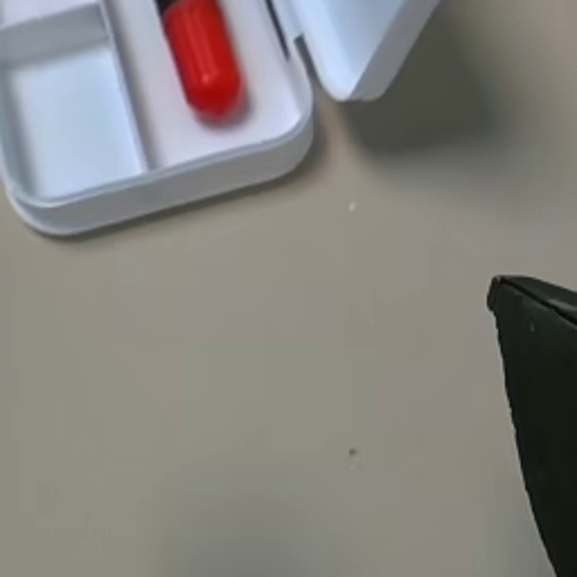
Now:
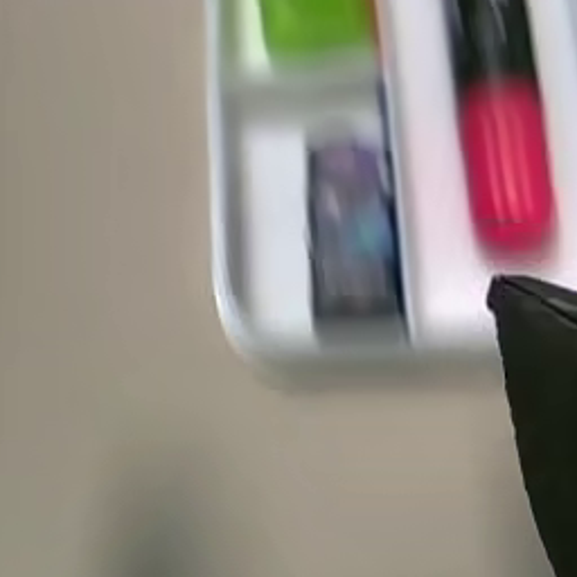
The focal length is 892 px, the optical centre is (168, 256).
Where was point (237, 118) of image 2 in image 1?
[3, 64]
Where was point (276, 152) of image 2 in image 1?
[36, 79]
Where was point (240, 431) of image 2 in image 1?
[42, 279]
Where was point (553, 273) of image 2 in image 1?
[246, 115]
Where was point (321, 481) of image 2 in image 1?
[108, 298]
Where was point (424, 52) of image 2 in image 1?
out of view
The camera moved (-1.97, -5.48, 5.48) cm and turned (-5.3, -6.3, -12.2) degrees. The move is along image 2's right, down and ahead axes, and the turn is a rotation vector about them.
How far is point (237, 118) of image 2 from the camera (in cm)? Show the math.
In image 1: (3, 64)
Lens distortion: small
Without the rotation = (3, 64) rotated by (5.3, 6.3, 12.2) degrees = (153, -42)
Shift in y = -42 - 118 = -160 px
Pixels from centre = -42 - 256 = -298 px
Depth = (focal length * move down - pixels from centre * move ahead) / shift = (892 * (-5.48) - (-298) * 5.48) / (-160) = (-4888.16 - (-1633.04)) / (-160) = -3255.12 / (-160) = 20.3 cm
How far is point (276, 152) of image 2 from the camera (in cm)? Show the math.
In image 1: (36, 79)
Lens distortion: small
Without the rotation = (36, 79) rotated by (5.3, 6.3, 12.2) degrees = (182, -20)
Shift in y = -20 - 152 = -172 px
Pixels from centre = -20 - 256 = -276 px
Depth = (focal length * move down - pixels from centre * move ahead) / shift = (892 * (-5.48) - (-276) * 5.48) / (-172) = (-4888.16 - (-1512.48)) / (-172) = -3375.68 / (-172) = 19.6 cm
